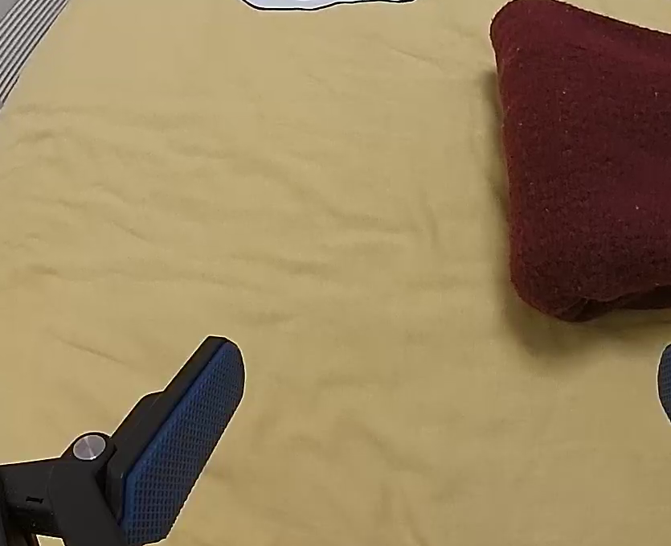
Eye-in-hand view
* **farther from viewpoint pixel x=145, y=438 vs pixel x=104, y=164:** pixel x=104, y=164
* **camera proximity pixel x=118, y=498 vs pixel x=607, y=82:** pixel x=118, y=498
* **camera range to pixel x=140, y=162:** 42.3 cm
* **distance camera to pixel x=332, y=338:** 32.5 cm
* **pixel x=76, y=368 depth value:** 34.6 cm
